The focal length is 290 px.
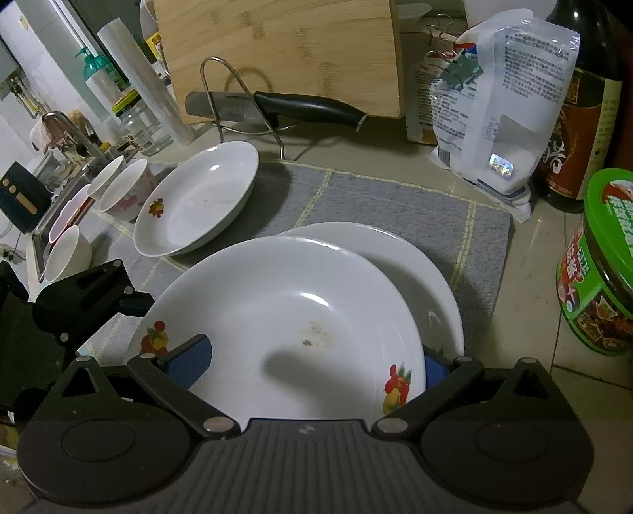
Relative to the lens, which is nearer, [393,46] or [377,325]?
[377,325]

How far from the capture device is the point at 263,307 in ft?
0.583

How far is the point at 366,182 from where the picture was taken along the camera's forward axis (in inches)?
10.35

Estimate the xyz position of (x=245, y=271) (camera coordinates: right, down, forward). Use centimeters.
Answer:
(-3.7, 0.1, 17.7)

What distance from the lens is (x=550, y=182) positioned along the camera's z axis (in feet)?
0.545

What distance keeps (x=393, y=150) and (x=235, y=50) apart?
0.709 feet

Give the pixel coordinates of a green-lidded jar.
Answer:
(597, 269)

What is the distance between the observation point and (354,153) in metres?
0.295

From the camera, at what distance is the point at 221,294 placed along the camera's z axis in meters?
0.177

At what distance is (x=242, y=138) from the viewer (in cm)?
41.0

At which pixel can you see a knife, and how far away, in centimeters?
(277, 107), 26.8 centimeters

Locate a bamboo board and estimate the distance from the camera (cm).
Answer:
(285, 51), 23.8 cm

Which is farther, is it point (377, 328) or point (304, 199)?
point (304, 199)

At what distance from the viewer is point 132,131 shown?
48.1 centimetres

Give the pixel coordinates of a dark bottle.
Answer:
(581, 119)

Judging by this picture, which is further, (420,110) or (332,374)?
(420,110)

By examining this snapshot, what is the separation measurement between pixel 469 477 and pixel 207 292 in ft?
0.548

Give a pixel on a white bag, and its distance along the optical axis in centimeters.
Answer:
(486, 115), 16.3 centimeters

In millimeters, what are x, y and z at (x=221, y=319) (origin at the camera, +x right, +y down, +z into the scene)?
(-52, 30, 177)

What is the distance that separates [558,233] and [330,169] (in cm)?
22.4

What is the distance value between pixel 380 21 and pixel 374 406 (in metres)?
0.272

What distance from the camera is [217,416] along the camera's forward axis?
61 mm
